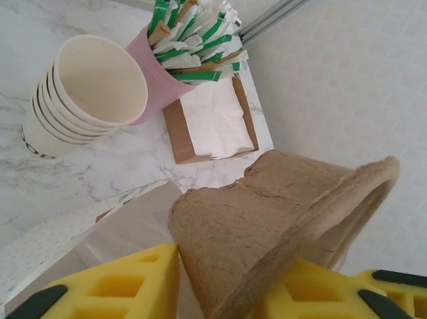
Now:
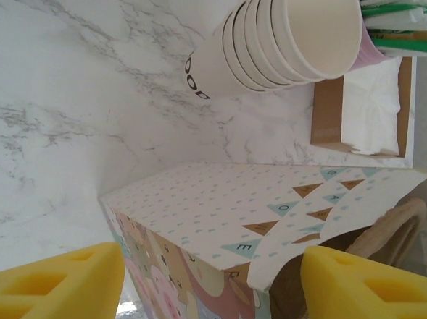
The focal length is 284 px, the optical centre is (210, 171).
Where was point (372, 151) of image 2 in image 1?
[231, 153]
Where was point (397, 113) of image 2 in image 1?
[243, 116]
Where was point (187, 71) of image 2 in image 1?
[23, 139]
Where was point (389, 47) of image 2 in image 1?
[188, 79]
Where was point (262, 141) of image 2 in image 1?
[127, 176]
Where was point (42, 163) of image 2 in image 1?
out of view
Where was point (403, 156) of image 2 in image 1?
[258, 149]
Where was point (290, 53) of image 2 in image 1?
[82, 116]
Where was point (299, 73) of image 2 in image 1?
[101, 126]
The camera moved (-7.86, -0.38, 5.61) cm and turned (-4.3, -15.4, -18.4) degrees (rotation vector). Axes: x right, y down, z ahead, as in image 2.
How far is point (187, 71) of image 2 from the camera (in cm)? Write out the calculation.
Same point in image 1: (23, 139)
Lens distortion: small
With the camera's turn undone = (23, 139) rotated by (4.3, 15.4, 18.4) degrees = (135, 82)
Disparity in x = 135 - 187 = -52 px
Pixels from centre = 135 - 210 = -75 px
Depth = (focal length * move right - pixels from centre * move ahead) / disparity = (284 * (-7.86) - (-75) * 5.61) / (-52) = (-2232.24 - (-420.75)) / (-52) = -1811.49 / (-52) = 34.8 cm
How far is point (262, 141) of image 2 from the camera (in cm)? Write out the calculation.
Same point in image 1: (127, 176)
Lens distortion: small
With the camera's turn undone = (127, 176) rotated by (4.3, 15.4, 18.4) degrees = (210, 142)
Disparity in x = 210 - 262 = -52 px
Pixels from centre = 210 - 210 = 0 px
Depth = (focal length * move right - pixels from centre * move ahead) / disparity = (284 * (-7.86) - 0 * 5.61) / (-52) = (-2232.24 - 0) / (-52) = -2232.24 / (-52) = 42.9 cm
